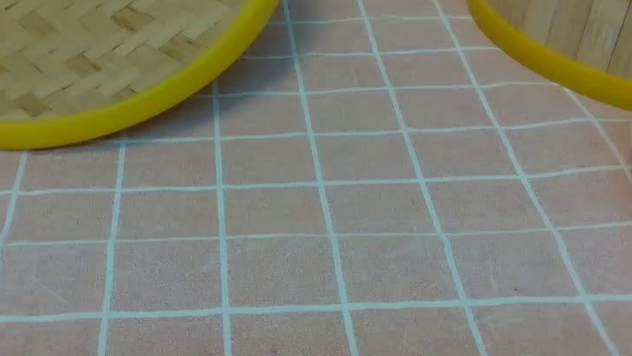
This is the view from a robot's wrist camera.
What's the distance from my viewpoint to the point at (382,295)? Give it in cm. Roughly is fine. 32 cm
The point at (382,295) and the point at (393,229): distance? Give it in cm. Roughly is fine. 4 cm
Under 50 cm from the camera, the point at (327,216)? yes
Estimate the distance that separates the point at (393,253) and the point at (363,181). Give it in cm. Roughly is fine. 5 cm
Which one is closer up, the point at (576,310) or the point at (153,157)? the point at (576,310)
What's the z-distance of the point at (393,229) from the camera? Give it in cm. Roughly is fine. 35 cm
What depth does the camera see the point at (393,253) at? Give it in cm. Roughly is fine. 34 cm
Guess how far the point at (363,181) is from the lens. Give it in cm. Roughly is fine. 38 cm
